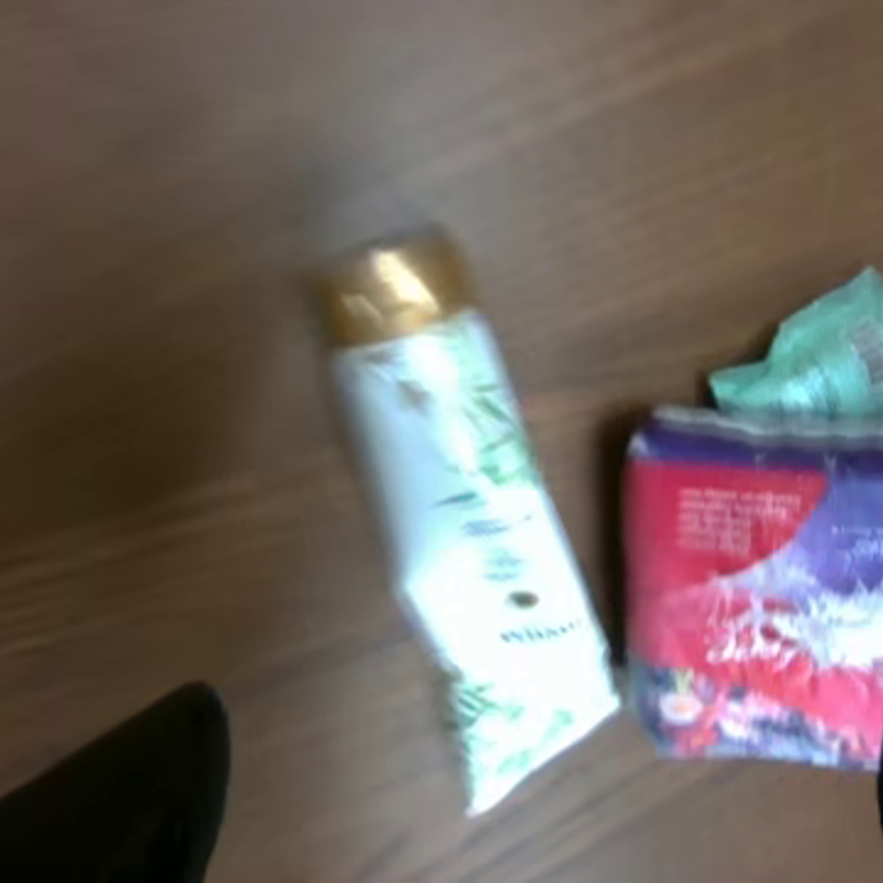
Q1. How much further along its pointing direction must the tool tip go to reach the level of the green packet? No need to be exact. Spell it out.
A1. twenty-two centimetres

Q2. so is the green packet left of the tool tip or what
A2. no

